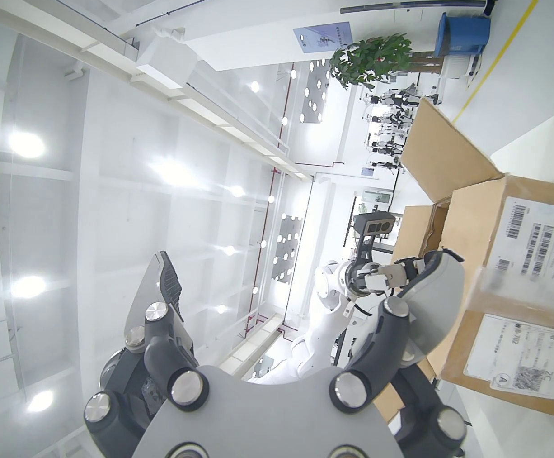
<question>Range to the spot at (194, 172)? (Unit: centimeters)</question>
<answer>The spot at (194, 172) sits about 425cm away.</answer>
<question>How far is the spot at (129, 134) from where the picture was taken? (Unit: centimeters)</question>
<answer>The camera is 325cm from the spot at (129, 134).</answer>
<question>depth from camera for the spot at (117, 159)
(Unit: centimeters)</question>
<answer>The camera is 317cm from the spot at (117, 159).</answer>
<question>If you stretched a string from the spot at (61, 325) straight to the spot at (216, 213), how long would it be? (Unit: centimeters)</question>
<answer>Roughly 300cm.</answer>
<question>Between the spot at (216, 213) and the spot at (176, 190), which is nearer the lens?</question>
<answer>The spot at (176, 190) sits closer.</answer>
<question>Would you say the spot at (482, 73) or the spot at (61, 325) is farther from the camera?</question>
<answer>My answer is the spot at (61, 325).</answer>
